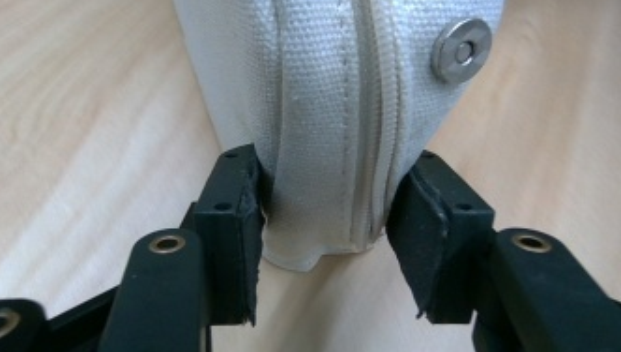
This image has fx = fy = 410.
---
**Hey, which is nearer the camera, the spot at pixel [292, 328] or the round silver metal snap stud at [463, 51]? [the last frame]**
The round silver metal snap stud at [463, 51] is in front.

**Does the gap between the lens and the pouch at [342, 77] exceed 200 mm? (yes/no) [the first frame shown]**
No.

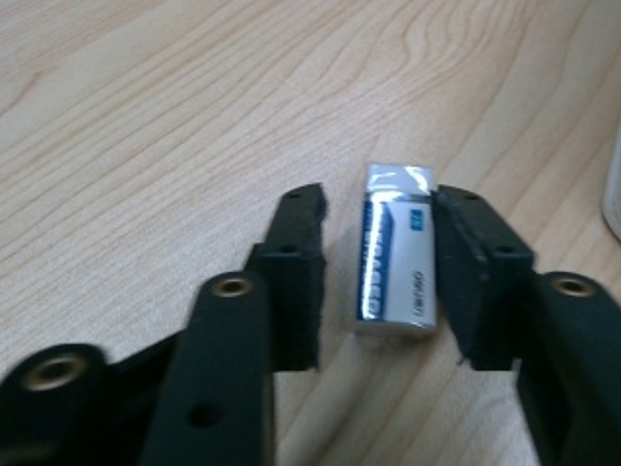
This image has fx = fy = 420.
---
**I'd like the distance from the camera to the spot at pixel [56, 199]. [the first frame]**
Its depth is about 134 mm.

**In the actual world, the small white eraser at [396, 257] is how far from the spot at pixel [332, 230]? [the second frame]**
Somewhere around 23 mm.

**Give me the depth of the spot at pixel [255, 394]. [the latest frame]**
The depth is 53 mm.

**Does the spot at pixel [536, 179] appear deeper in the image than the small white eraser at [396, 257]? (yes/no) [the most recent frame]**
Yes.

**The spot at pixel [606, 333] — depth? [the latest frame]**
The depth is 57 mm.

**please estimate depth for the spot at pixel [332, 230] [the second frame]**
The depth is 109 mm.

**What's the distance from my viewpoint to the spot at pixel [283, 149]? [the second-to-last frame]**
Looks like 83 mm.

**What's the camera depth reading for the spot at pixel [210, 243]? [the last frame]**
Its depth is about 113 mm.

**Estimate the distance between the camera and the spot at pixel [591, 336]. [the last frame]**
The camera is 57 mm from the spot at pixel [591, 336].

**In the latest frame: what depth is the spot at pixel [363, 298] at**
Estimated at 97 mm.

